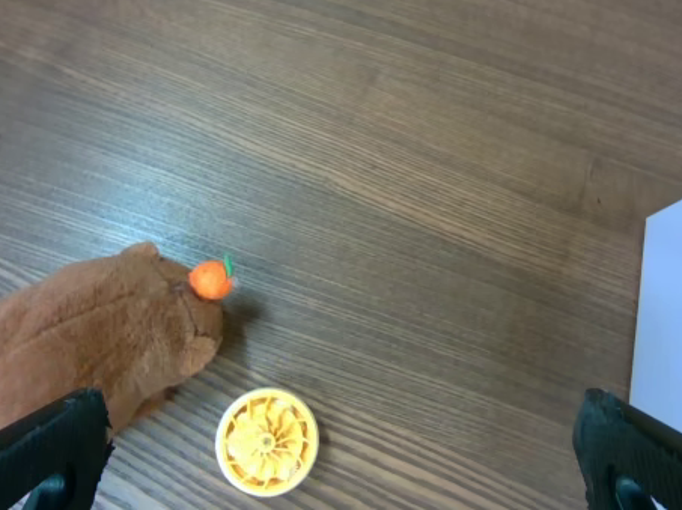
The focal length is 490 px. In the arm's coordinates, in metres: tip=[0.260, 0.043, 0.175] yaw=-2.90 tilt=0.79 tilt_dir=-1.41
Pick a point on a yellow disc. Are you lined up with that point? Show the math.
Yellow disc: at (268, 437)
Going straight down, the gripper lands at: (315, 410)
Gap right in the picture ≈ -0.024 m
Gap up in the picture ≈ -0.013 m
Picture right, in the arm's axes = (cos(yaw), sin(yaw)) = (cos(-2.90), sin(-2.90)) = (-0.971, -0.239)
Picture up, in the arm's axes = (-sin(yaw), cos(yaw)) = (0.239, -0.971)
Move = gap right · picture right + gap up · picture up = -0.024 · (-0.971, -0.239) + (-0.013) · (0.239, -0.971) = (0.020, 0.018) m
New position = tip + move = (0.260, 0.043) + (0.020, 0.018) = (0.280, 0.061) m
Length of the move = √(0.020² + 0.018²) = 0.027 m
Lined up (within 0.02 m)? 0.027 ≥ 0.02, so no
